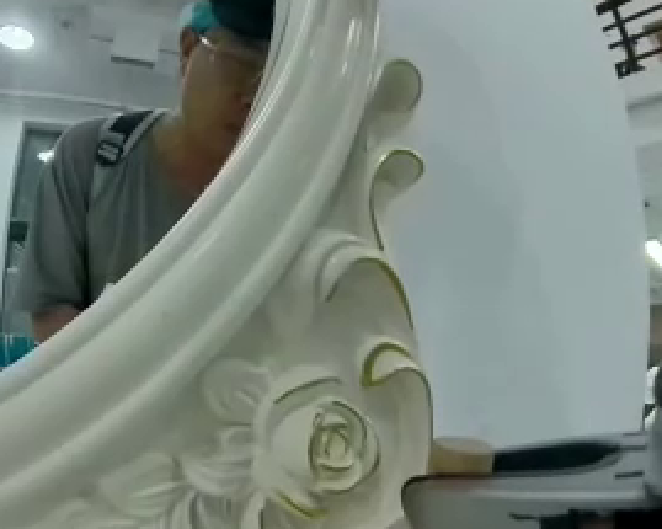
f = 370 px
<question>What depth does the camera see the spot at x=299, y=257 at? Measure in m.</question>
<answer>0.178 metres</answer>
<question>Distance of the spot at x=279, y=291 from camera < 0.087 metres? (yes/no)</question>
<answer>no</answer>
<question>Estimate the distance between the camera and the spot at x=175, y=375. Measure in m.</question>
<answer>0.136 metres</answer>
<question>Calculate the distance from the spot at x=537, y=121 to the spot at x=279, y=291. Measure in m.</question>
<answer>0.384 metres</answer>
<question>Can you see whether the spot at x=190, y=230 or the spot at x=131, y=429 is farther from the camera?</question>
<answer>the spot at x=190, y=230</answer>
